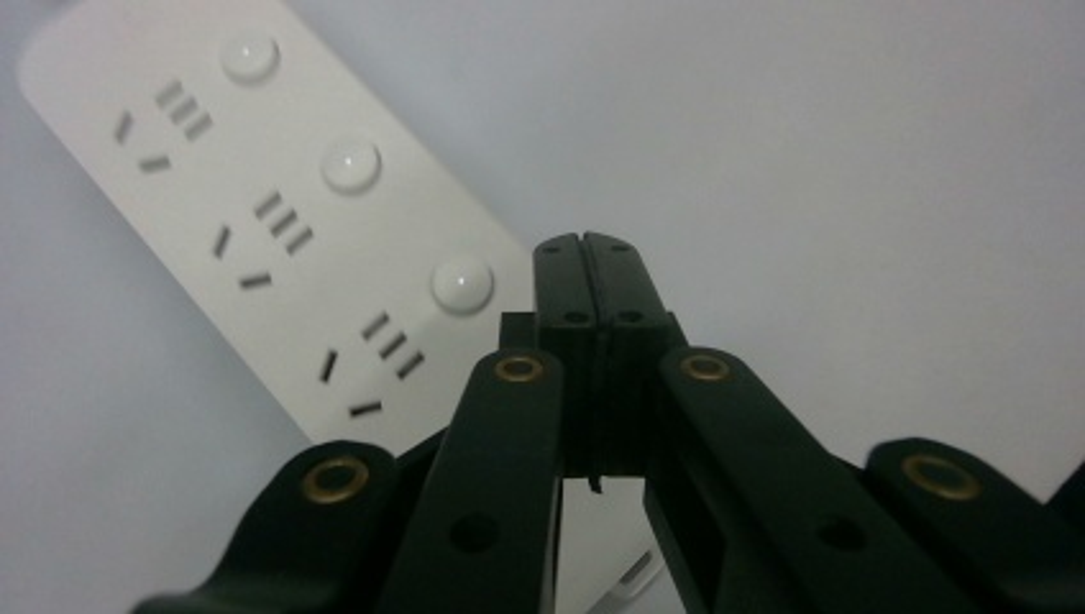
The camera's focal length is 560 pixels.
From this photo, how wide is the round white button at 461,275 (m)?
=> 0.014 m
